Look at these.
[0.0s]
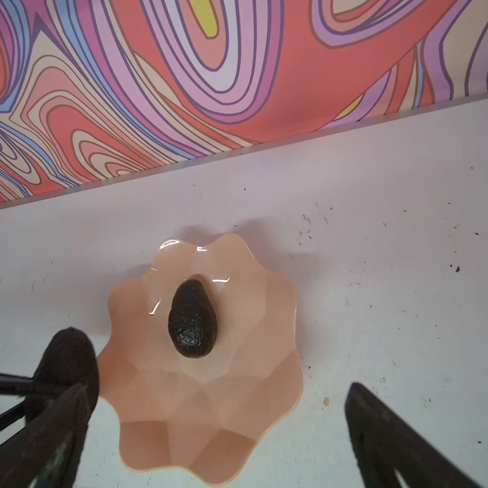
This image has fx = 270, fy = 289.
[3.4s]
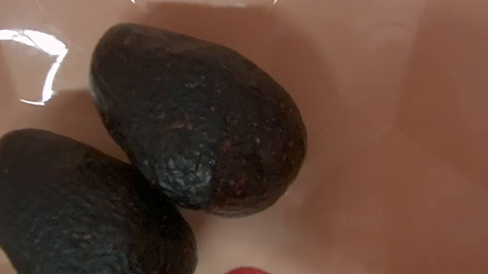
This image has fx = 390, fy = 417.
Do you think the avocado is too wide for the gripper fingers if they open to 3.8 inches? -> no
